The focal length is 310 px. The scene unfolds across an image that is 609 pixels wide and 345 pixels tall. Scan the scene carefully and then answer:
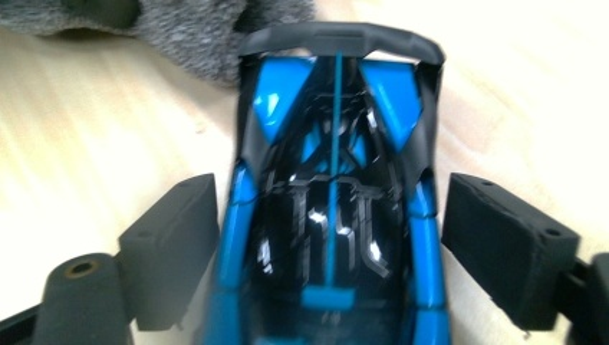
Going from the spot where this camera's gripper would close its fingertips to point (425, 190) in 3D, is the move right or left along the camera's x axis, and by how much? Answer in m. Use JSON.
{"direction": "right", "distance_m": 0.021}

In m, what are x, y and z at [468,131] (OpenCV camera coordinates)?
(0.068, -0.017, 0.128)

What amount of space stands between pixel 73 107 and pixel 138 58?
3.6cm

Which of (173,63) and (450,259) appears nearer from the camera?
(450,259)

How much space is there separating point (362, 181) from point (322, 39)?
39mm

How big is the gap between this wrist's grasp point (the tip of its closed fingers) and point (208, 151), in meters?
0.052

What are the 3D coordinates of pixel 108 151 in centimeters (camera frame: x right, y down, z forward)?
(-8.1, -0.8, 12.8)

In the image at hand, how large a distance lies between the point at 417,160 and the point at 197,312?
7.8 cm

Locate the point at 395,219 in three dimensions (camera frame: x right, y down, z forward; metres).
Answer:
(0.022, 0.011, 0.075)

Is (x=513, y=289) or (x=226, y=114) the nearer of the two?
(x=513, y=289)

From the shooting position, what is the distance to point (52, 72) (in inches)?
5.73

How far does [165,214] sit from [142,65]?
0.359 ft

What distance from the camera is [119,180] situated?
0.402ft

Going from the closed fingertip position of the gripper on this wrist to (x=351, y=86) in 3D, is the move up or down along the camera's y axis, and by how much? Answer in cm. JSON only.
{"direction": "up", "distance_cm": 2.9}

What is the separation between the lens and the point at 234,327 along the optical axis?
0.221 feet

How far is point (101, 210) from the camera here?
0.118 metres

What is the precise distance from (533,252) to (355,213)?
0.118 feet

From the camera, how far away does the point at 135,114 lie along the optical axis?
135mm

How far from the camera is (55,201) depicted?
120 mm

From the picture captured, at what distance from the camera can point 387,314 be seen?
7.2cm

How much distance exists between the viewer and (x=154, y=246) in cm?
5.8

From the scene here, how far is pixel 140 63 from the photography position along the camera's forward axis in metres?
0.146

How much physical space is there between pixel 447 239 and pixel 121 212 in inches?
4.47

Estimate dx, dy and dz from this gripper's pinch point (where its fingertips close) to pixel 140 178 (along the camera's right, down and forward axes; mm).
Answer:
(-73, -4, 10)

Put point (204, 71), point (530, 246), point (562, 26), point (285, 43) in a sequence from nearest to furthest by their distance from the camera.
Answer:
point (530, 246) < point (285, 43) < point (204, 71) < point (562, 26)

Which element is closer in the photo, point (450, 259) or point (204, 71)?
point (450, 259)

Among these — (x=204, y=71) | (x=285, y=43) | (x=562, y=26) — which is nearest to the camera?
(x=285, y=43)
